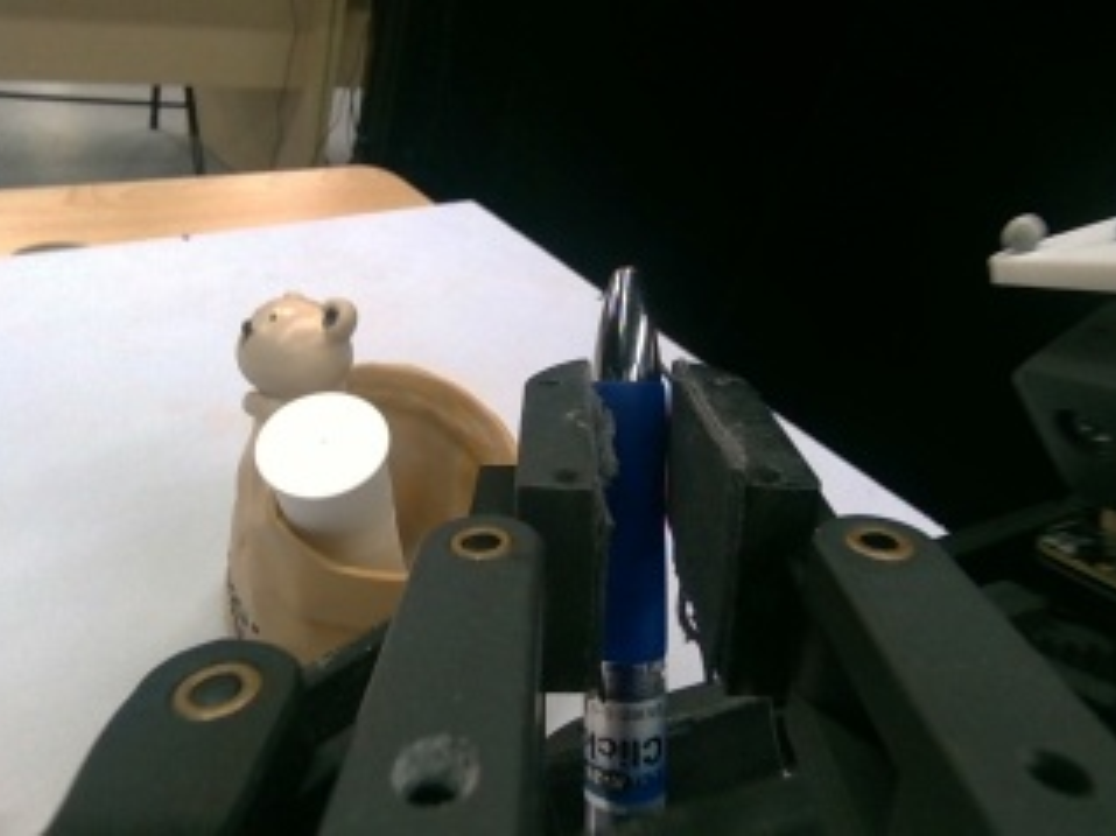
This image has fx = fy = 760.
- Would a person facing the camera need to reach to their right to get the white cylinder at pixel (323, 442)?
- Yes.
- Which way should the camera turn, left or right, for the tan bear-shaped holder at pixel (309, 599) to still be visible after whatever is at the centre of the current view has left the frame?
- Left.
